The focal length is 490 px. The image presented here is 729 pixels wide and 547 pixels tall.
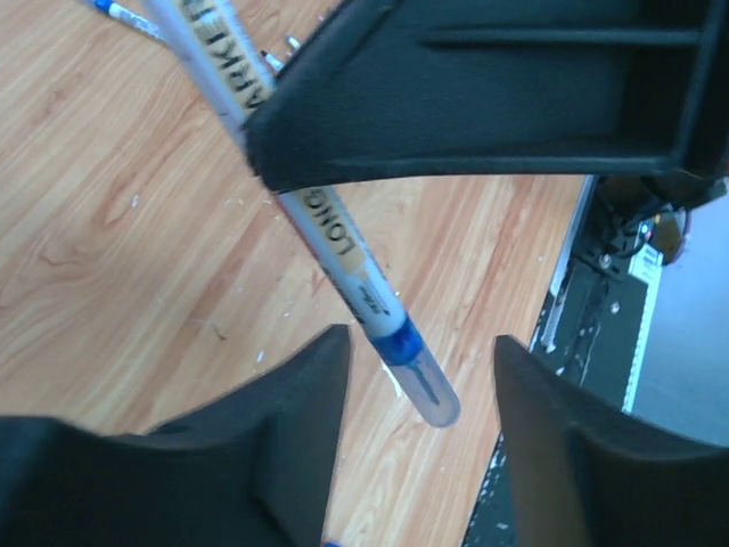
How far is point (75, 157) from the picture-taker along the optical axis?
0.392 m

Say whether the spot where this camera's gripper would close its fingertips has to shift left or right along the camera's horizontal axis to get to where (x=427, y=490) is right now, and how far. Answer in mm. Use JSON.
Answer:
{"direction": "right", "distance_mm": 35}

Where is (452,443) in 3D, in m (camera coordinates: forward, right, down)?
(0.406, 0.075, 0.143)

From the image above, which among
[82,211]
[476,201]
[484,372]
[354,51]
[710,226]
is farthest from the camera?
[710,226]

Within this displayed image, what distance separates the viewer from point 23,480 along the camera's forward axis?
3.6 cm

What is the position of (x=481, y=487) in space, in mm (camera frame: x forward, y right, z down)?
(404, 99, 181)

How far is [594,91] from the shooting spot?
0.303 ft

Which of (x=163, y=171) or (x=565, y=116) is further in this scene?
(x=163, y=171)

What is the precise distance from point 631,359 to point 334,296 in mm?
317

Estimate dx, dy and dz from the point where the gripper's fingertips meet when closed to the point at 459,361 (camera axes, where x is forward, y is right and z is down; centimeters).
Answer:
(28.2, 6.8, 5.8)

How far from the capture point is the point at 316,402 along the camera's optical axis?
0.104 m

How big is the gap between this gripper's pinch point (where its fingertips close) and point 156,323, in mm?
280

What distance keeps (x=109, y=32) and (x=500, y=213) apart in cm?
37.8

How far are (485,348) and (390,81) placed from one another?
386 millimetres

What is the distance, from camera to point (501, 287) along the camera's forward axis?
1.526 feet

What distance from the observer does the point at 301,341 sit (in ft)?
1.304

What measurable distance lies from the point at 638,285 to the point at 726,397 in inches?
6.40

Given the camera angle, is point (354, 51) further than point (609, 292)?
No

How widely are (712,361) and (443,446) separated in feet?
1.149

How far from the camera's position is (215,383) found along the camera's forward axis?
371 millimetres

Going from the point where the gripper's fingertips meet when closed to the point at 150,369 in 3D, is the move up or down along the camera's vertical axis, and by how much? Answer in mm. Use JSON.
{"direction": "down", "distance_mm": 48}

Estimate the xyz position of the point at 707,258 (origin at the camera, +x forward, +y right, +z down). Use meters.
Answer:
(0.561, 0.425, -0.019)

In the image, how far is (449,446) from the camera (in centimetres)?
40.5

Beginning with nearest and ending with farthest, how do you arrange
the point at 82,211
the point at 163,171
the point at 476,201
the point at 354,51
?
the point at 354,51
the point at 82,211
the point at 163,171
the point at 476,201

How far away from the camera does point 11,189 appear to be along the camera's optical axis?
373 millimetres

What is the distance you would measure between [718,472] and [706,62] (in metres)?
0.078

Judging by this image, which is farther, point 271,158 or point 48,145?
point 48,145
